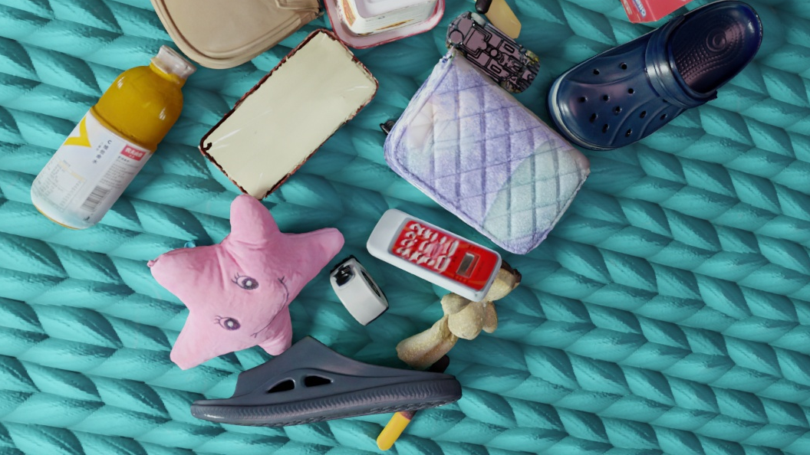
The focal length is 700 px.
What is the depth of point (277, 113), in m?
0.64
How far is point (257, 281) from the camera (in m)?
0.65
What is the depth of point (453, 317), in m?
0.72
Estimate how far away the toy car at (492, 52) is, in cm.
72.8
